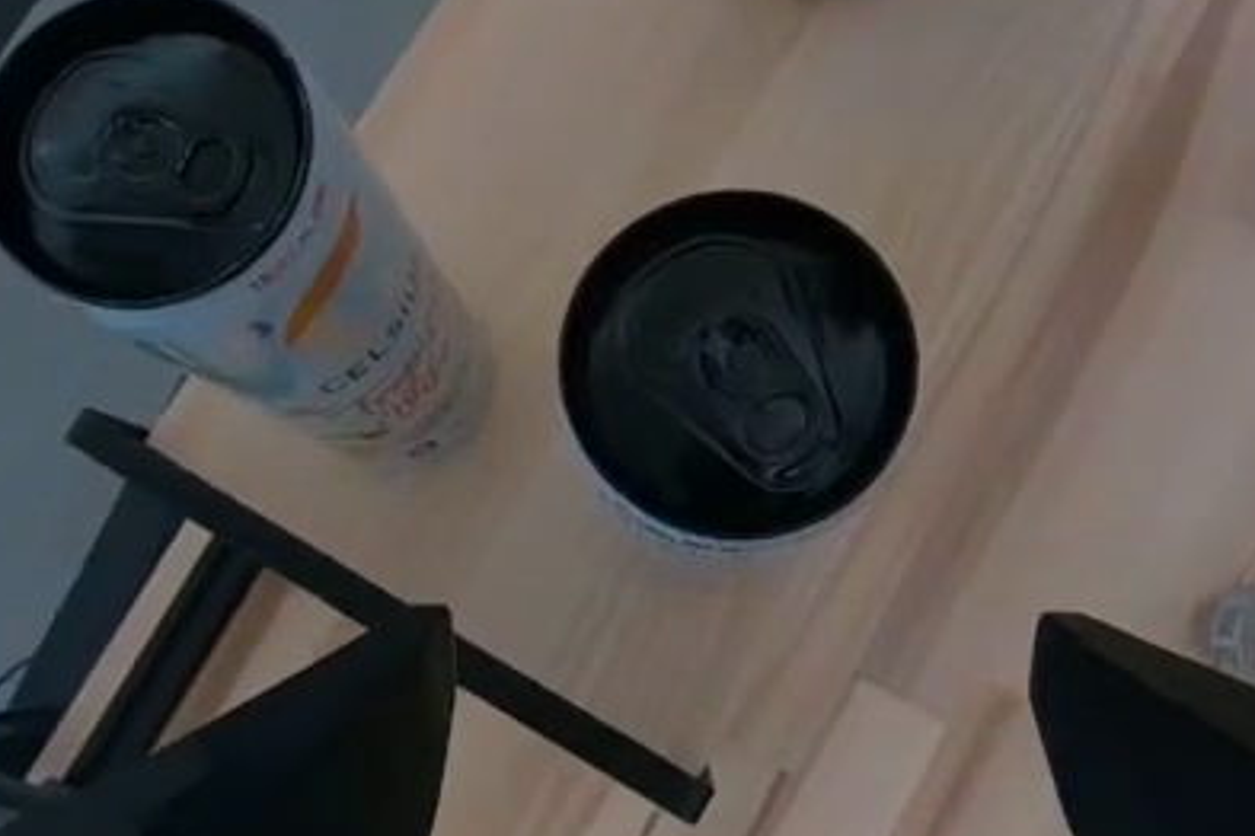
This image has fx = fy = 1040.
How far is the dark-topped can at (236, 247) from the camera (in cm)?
17.2
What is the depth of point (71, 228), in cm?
16.2
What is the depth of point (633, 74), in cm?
32.9
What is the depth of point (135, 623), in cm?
44.2
